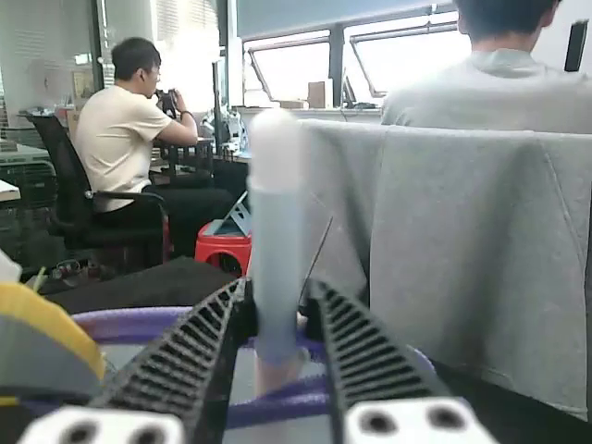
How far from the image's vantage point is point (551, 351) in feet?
1.624

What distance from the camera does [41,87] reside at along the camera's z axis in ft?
11.059

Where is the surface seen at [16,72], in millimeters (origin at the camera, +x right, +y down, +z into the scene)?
(-2143, -1134, 3270)

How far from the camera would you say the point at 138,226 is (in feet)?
6.852

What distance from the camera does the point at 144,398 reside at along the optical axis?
0.274 ft

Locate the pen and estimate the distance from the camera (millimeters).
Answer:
(275, 203), 115 millimeters

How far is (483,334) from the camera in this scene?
1.868 ft

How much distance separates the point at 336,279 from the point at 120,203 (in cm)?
162.4

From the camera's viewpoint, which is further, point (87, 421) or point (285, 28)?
point (285, 28)

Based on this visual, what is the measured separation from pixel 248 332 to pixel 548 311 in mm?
500

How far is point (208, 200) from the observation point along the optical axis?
2.198 metres

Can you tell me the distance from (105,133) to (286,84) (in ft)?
6.067

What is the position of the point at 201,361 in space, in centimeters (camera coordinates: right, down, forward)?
(-2.0, 3.2, 9.5)

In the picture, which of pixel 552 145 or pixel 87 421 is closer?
pixel 87 421

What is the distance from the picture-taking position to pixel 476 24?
69.9 centimetres

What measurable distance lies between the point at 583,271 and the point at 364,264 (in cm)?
29.3

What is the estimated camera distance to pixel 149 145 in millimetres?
2082

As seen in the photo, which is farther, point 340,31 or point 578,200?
point 340,31
